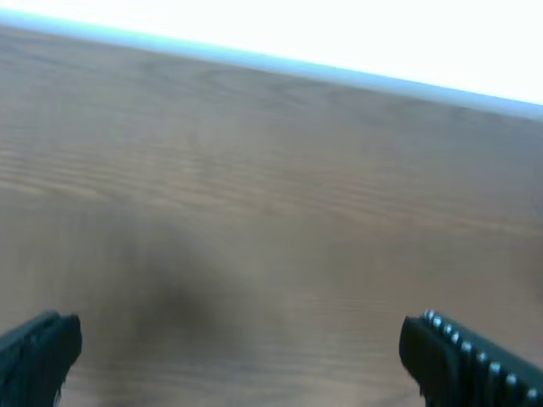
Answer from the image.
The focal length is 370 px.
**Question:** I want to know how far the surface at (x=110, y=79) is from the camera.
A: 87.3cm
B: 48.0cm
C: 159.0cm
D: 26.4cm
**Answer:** B: 48.0cm

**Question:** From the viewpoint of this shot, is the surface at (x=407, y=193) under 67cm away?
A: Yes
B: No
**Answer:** A: Yes

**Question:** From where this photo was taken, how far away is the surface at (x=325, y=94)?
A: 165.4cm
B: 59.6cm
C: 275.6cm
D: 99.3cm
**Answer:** B: 59.6cm

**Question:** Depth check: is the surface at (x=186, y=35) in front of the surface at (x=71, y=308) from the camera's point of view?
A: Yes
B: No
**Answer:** B: No

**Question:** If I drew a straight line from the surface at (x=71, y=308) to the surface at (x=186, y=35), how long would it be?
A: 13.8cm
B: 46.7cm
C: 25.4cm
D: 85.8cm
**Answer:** B: 46.7cm

